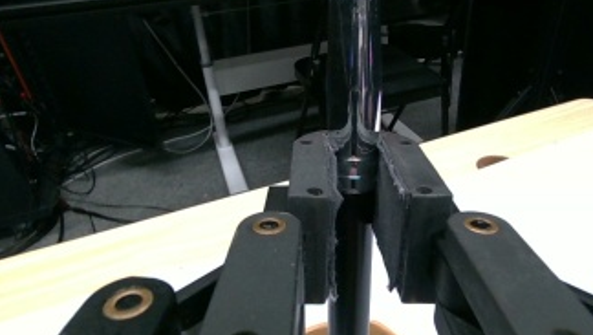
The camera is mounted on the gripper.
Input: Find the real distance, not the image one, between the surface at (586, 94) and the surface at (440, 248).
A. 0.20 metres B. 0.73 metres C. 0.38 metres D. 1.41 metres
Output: D. 1.41 metres
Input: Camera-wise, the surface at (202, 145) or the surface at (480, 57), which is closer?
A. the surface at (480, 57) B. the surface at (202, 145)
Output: A. the surface at (480, 57)
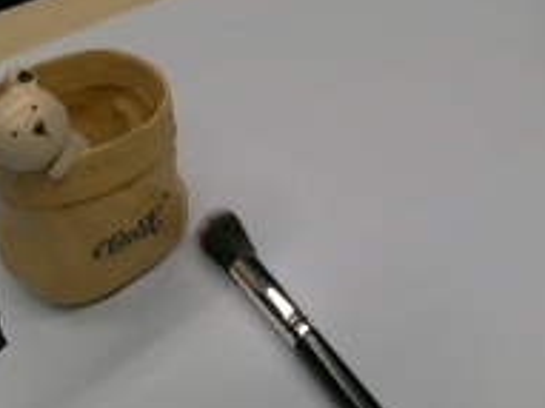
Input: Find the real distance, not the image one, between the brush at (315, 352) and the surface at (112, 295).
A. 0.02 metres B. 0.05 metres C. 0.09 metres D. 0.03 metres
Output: C. 0.09 metres
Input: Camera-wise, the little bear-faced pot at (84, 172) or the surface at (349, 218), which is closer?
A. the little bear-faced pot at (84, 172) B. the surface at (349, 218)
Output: A. the little bear-faced pot at (84, 172)
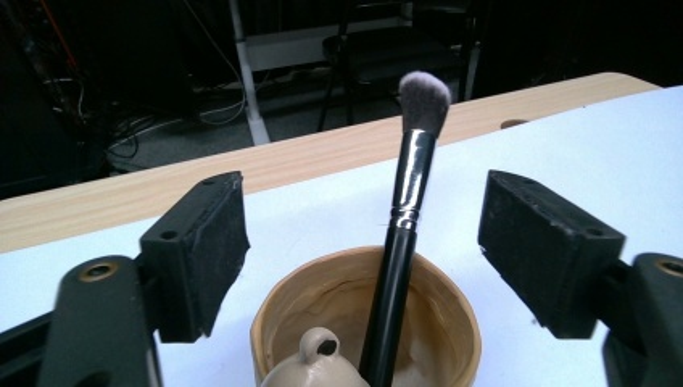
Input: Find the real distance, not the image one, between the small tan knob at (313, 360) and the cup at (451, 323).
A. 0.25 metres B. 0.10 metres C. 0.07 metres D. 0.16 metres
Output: C. 0.07 metres
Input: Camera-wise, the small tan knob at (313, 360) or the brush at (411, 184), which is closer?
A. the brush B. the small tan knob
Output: B. the small tan knob
